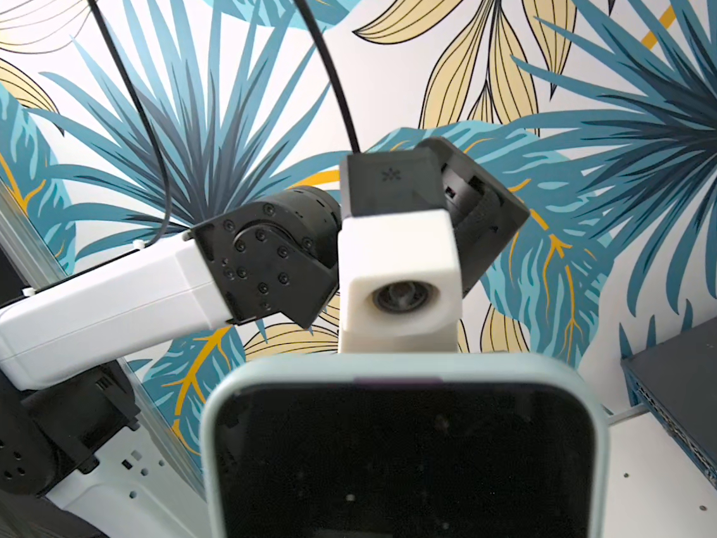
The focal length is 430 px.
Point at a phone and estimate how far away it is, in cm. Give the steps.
Position in the image: (407, 479)
Endpoints: (212, 530), (600, 530)
Size in the image = 600 - 212 = 388 px
Physical size ~ 7.1 cm
Distance = focal length * physical size / size in the image = 430 * 7.1 / 388 = 7.9 cm
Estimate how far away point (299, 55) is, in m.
0.522
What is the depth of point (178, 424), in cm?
71.1
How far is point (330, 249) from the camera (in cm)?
23.1
